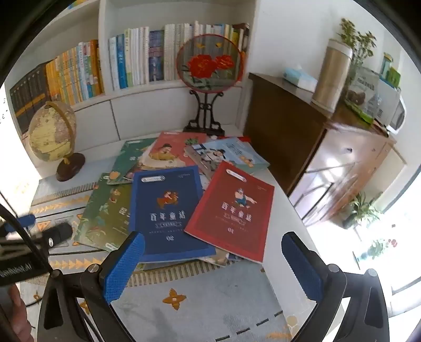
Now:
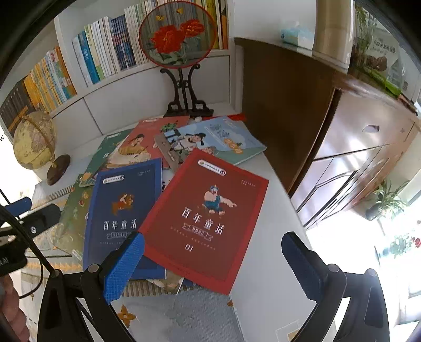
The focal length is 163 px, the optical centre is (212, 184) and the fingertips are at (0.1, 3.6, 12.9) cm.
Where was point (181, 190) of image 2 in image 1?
[218, 190]
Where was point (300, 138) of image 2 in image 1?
[294, 160]
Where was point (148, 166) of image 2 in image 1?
[187, 171]
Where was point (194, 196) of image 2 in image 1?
[228, 195]
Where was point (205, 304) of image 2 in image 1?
[245, 274]
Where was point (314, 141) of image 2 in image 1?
[305, 163]
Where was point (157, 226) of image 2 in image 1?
[205, 215]
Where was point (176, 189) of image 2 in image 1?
[215, 189]
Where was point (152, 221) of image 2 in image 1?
[200, 212]
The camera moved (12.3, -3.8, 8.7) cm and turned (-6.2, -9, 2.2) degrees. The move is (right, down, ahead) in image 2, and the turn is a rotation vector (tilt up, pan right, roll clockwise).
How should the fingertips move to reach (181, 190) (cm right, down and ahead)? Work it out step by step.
In image 1: (218, 190)
Lens distortion: small
With the camera's turn undone = (218, 190) rotated by (6.2, 9, -2.2) degrees = (244, 172)
Shift in x = 244 - 181 = 63 px
Pixels from centre = 244 - 212 = 32 px
Depth = (focal length * move right - pixels from centre * move ahead) / shift = (163 * 12.3 - 32 * 8.7) / 63 = (2004.9 - 278.4) / 63 = 1726.5 / 63 = 27.4 cm
Right of the camera = (x - centre x) * depth / focal length = (181 - 212) * 27.4 / 163 = -5.2 cm
Down from the camera = (y - centre y) * depth / focal length = (190 - 184) * 27.4 / 163 = 1.0 cm
Offset = (right, down, depth) - fingertips = (-5.2, 1.0, 27.4) - (0.1, 3.6, 12.9) = (-5.3, -2.6, 14.5) cm
Between the fingers? no
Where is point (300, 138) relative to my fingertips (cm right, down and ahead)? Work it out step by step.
In image 1: (294, 160)
Lens distortion: too large to triangulate
Depth ≈ 24.9 cm
Right of the camera ≈ 15.6 cm
Down from the camera ≈ -8.3 cm
Offset = (right, down, depth) - fingertips = (15.6, -8.3, 24.9) - (0.1, 3.6, 12.9) = (15.5, -11.9, 12.0) cm
Between the fingers? no
